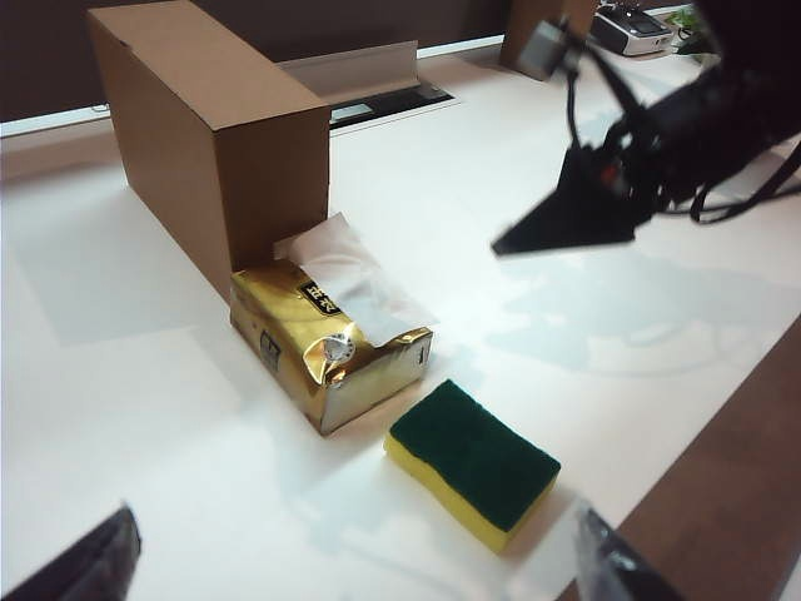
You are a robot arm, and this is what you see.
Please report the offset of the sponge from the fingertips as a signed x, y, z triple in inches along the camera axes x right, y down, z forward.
(2.3, 2.9, 11.1)

